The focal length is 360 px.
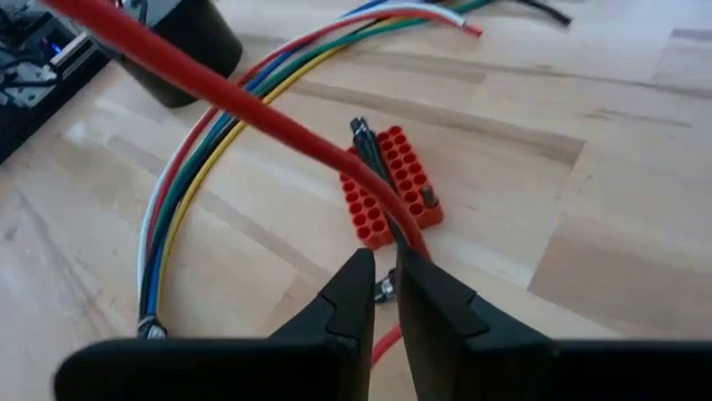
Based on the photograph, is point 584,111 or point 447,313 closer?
point 447,313

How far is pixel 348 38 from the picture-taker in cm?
29.9

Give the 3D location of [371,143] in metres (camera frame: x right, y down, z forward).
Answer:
(0.009, -0.031, 0.206)

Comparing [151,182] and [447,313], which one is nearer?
[447,313]

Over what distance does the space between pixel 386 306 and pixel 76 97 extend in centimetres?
51.1

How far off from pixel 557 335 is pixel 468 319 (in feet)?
0.359

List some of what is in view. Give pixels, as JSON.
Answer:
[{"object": "red cord", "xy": [224, 82]}]

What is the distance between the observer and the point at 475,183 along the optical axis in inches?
7.72

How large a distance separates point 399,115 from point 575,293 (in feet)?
0.479

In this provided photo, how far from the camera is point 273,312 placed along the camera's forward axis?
19.9 cm

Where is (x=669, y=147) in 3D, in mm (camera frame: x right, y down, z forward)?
(149, -24, 169)

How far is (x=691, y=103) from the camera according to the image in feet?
0.579

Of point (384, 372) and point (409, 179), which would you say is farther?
point (409, 179)

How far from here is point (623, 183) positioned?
0.552 feet

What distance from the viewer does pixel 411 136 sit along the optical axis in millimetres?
229

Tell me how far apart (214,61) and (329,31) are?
11.2cm

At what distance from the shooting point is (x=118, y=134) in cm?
37.1

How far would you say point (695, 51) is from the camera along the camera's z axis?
0.622 feet
